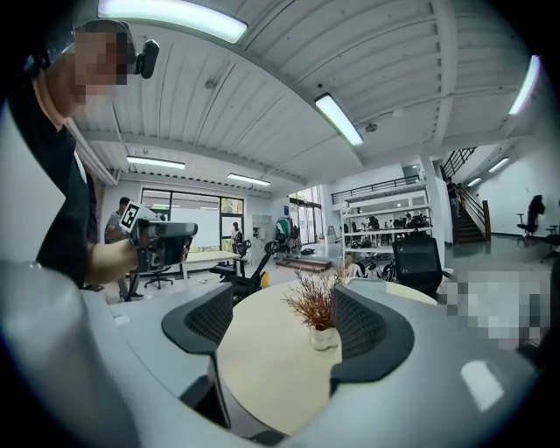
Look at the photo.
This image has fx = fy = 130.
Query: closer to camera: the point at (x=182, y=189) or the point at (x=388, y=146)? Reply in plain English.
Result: Looking at the point at (x=182, y=189) and the point at (x=388, y=146), what sits nearer the lens is the point at (x=388, y=146).
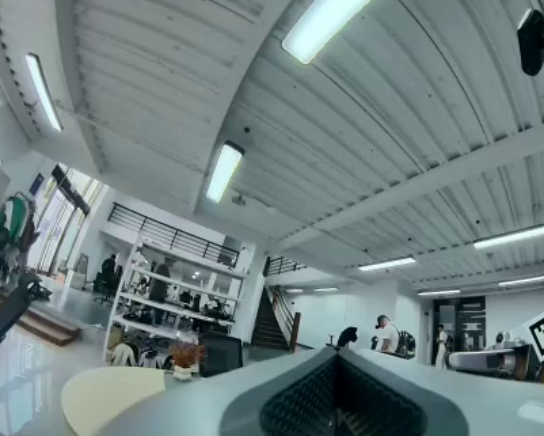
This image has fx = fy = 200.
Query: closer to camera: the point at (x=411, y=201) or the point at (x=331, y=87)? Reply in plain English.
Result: Looking at the point at (x=411, y=201) and the point at (x=331, y=87), what sits nearer the lens is the point at (x=331, y=87).
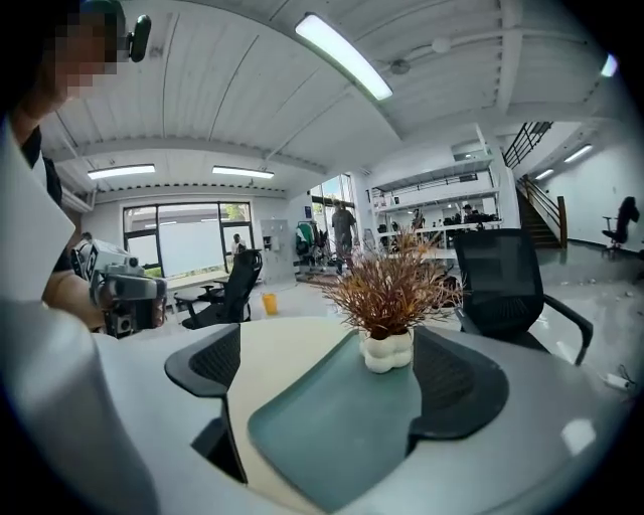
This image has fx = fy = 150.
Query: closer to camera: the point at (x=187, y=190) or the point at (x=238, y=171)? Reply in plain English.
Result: Looking at the point at (x=187, y=190) and the point at (x=238, y=171), what sits nearer the lens is the point at (x=238, y=171).
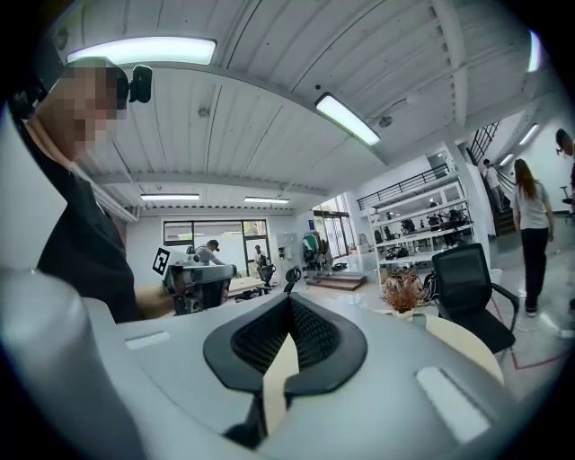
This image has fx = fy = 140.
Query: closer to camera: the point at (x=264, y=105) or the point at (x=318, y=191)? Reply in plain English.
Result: Looking at the point at (x=264, y=105) and the point at (x=318, y=191), what sits nearer the lens is the point at (x=264, y=105).
